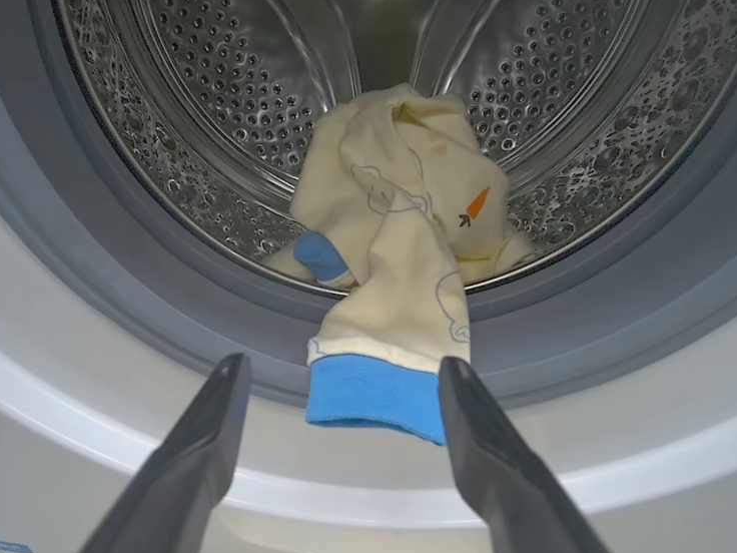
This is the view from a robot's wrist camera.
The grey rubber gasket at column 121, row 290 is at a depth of 19.5 cm.
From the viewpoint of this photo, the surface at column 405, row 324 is 23.8 cm away.
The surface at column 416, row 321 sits 24.0 cm from the camera.
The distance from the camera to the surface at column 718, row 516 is 27.2 cm.
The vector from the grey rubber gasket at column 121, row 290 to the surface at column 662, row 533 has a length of 31.9 cm.
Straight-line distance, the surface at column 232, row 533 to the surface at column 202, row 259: 16.2 cm.
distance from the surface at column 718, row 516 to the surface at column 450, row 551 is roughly 15.1 cm
